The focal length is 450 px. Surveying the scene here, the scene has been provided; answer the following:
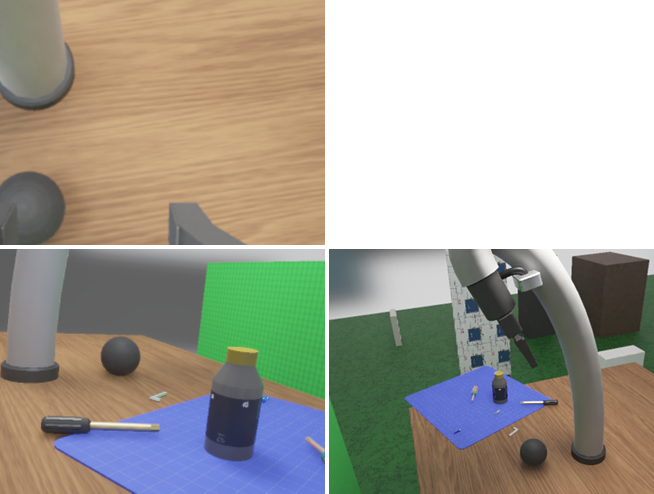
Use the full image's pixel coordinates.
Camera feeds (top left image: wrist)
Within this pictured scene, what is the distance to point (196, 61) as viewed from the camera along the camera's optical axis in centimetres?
52.2

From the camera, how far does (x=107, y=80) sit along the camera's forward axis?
0.500m

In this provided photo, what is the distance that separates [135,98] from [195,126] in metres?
0.074

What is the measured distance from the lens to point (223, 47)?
0.531 m

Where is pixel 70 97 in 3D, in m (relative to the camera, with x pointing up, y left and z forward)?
(0.028, 0.102, 0.489)

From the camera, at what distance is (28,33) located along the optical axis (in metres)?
0.276

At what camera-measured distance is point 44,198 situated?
1.304 ft

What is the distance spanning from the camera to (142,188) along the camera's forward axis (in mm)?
479

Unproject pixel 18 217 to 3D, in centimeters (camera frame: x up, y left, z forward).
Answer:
(-8.4, 12.7, 38.5)

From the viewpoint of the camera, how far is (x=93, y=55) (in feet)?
1.655

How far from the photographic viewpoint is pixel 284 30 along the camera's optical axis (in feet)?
1.797

